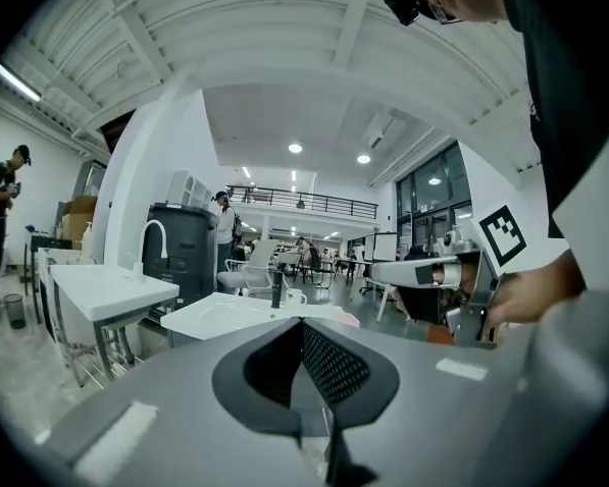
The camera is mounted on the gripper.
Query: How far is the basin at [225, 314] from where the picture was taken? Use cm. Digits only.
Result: 55
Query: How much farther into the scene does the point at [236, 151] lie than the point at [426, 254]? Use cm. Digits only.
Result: 359
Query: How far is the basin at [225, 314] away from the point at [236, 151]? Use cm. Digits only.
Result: 739
